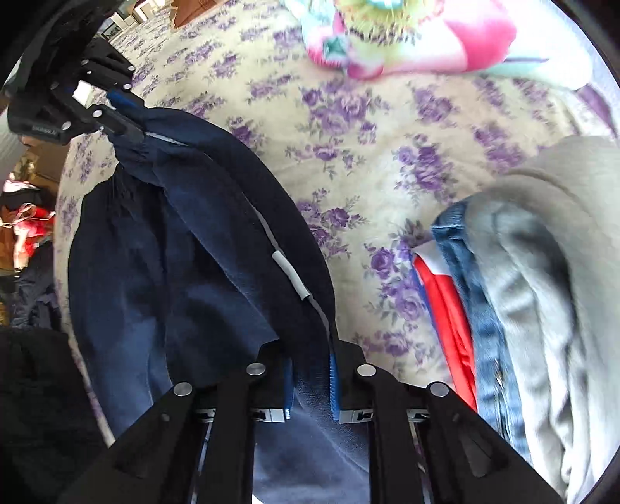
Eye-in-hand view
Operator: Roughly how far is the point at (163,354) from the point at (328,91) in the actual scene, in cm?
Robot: 26.9cm
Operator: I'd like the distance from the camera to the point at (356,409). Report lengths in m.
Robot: 0.063m
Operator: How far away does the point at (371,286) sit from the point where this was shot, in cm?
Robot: 16.4cm
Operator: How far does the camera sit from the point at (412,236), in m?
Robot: 0.161m
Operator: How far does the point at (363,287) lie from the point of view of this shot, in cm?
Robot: 16.5cm
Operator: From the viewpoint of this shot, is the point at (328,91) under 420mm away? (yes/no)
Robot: Yes
